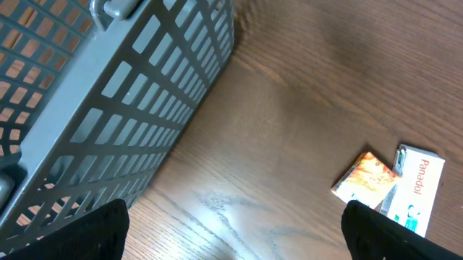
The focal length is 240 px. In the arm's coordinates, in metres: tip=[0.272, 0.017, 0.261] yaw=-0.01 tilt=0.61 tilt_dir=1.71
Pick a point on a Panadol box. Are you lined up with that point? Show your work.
Panadol box: pixel (418, 165)
Going straight down, the gripper lands at: (250, 178)
Offset right in the image ≈ 0.237 m
Offset up in the image ≈ 0.021 m
Image right, in the arm's axes = (cos(yaw), sin(yaw)) = (cos(-0.01), sin(-0.01)) = (1.000, -0.010)
Image up, in the arm's axes = (-sin(yaw), cos(yaw)) = (0.010, 1.000)
Move = offset right × image right + offset up × image up = 0.237 × (1.000, -0.010) + 0.021 × (0.010, 1.000) = (0.237, 0.019) m
Goal = tip + move = (0.272, 0.017) + (0.237, 0.019) = (0.509, 0.036) m
Length of the move = √(0.237² + 0.019²) = 0.238 m
Lined up (within 0.02 m)? 0.238 ≥ 0.02, so no
